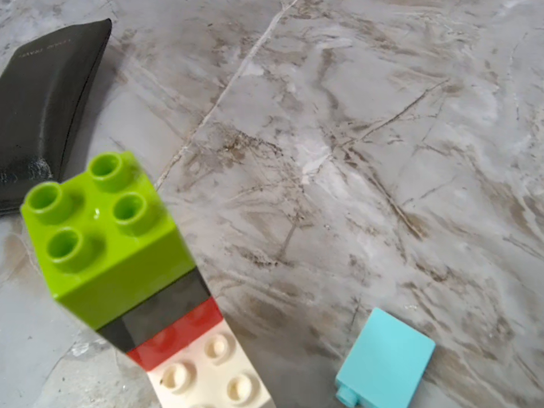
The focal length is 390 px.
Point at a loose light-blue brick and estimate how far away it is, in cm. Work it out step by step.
Position in the image: (385, 369)
Edges: (364, 407), (409, 326)
Size in the image = √((409 − 364)² + (407 − 326)²) = 93 px
Physical size ≈ 4.1 cm
Depth = focal length × physical size / size in the image = 390 × 4.1 / 93 = 17.2 cm
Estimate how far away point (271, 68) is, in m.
0.310
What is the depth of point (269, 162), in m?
0.259
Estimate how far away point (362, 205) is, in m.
0.237
